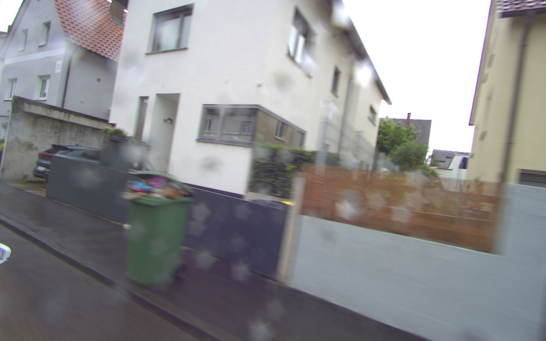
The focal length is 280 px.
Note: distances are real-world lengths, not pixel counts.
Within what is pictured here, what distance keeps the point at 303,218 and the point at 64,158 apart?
7193mm

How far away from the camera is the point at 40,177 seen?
9154 millimetres

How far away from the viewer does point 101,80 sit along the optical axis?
14.4 metres

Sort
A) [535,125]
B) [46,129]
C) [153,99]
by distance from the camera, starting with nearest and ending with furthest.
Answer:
1. [535,125]
2. [153,99]
3. [46,129]

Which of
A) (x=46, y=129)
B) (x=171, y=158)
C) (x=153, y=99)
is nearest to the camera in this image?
(x=171, y=158)

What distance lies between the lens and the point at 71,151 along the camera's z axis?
9175mm

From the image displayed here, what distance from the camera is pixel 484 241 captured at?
2924mm

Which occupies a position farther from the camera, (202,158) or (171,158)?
(171,158)

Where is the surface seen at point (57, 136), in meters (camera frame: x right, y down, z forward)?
(-8.34, -1.53, 10.78)

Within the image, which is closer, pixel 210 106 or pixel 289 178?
pixel 289 178

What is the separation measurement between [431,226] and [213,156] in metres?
5.57

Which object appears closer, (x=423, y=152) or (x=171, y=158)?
(x=171, y=158)

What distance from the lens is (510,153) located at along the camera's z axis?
20.5 feet

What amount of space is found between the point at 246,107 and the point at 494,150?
5893 millimetres

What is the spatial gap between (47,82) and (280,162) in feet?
50.0

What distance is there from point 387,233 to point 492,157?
206 inches

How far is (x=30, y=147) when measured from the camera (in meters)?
9.61

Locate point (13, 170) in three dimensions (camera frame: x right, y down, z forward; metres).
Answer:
(-9.15, -0.25, 9.84)

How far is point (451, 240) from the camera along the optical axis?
3.15 metres

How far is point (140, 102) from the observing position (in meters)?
9.35

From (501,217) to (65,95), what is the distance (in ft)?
53.4

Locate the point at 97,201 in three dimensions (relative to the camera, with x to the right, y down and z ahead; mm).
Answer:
(-4022, 523, 6393)

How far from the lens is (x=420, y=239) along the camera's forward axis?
302cm
